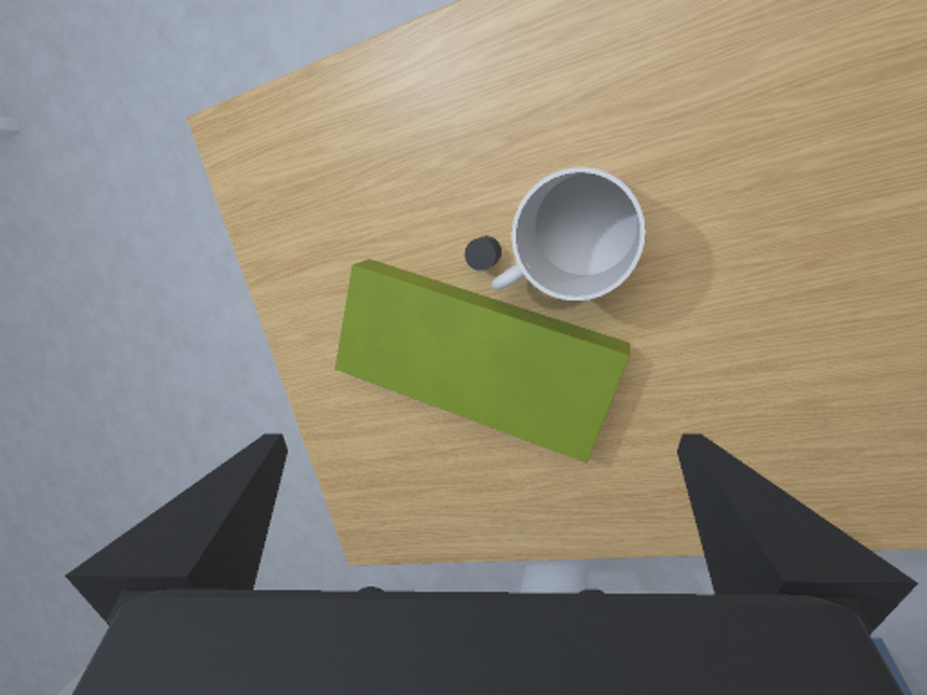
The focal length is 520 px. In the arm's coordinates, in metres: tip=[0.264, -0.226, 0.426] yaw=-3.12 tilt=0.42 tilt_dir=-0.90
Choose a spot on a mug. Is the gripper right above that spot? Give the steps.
Mug: pixel (576, 234)
Where the gripper would land: (584, 254)
Gap right in the image ≈ -0.008 m
Gap up in the image ≈ 0.016 m
Image right, in the arm's axes = (cos(yaw), sin(yaw)) = (cos(-3.12), sin(-3.12)) = (-1.000, -0.022)
Image up, in the arm's axes = (-sin(yaw), cos(yaw)) = (0.022, -1.000)
Move = gap right × image right + gap up × image up = -0.008 × (-1.000, -0.022) + 0.016 × (0.022, -1.000) = (0.008, -0.016) m
New position = tip + move = (0.264, -0.226) + (0.008, -0.016) = (0.272, -0.242) m
Length of the move = √(0.008² + (-0.016)²) = 0.018 m
Lined up (within 0.02 m)? 0.018 < 0.02, so yes
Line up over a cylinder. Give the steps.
Cylinder: pixel (482, 252)
Where the gripper would land: (584, 254)
Gap right in the image ≈ -0.086 m
Gap up in the image ≈ 0.001 m
Image right, in the arm's axes = (cos(yaw), sin(yaw)) = (cos(-3.12), sin(-3.12)) = (-1.000, -0.022)
Image up, in the arm's axes = (-sin(yaw), cos(yaw)) = (0.022, -1.000)
Move = gap right × image right + gap up × image up = -0.086 × (-1.000, -0.022) + 0.001 × (0.022, -1.000) = (0.086, 0.001) m
New position = tip + move = (0.264, -0.226) + (0.086, 0.001) = (0.350, -0.225) m
Length of the move = √(0.086² + 0.001²) = 0.086 m
Lined up before the move (within 0.02 m)? 0.086 ≥ 0.02, so no
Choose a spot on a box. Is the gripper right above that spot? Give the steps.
Box: pixel (480, 357)
Where the gripper would land: (584, 254)
Gap right in the image ≈ -0.084 m
Gap up in the image ≈ -0.090 m
Image right, in the arm's axes = (cos(yaw), sin(yaw)) = (cos(-3.12), sin(-3.12)) = (-1.000, -0.022)
Image up, in the arm's axes = (-sin(yaw), cos(yaw)) = (0.022, -1.000)
Move = gap right × image right + gap up × image up = -0.084 × (-1.000, -0.022) + (-0.090) × (0.022, -1.000) = (0.082, 0.092) m
New position = tip + move = (0.264, -0.226) + (0.082, 0.092) = (0.346, -0.134) m
Length of the move = √(0.082² + 0.092²) = 0.123 m
Lined up (within 0.02 m)? 0.123 ≥ 0.02, so no
